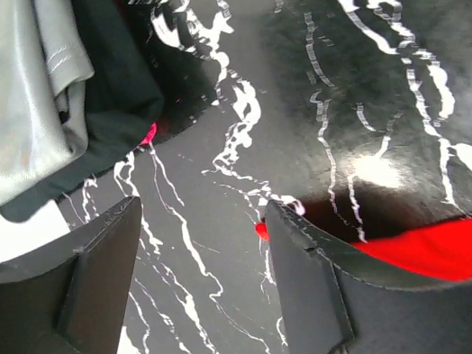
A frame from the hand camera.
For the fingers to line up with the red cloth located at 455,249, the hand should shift 13.5 centimeters right.
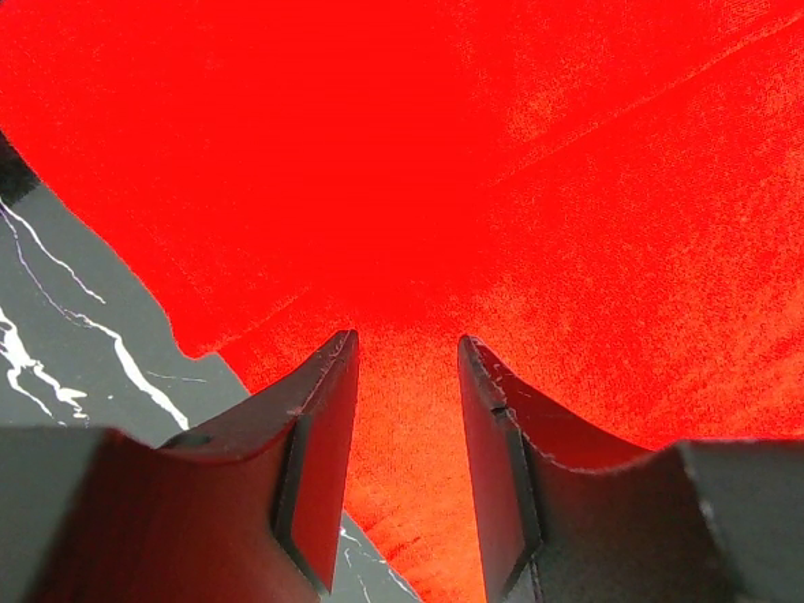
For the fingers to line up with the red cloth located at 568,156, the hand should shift 4.5 centimeters right.
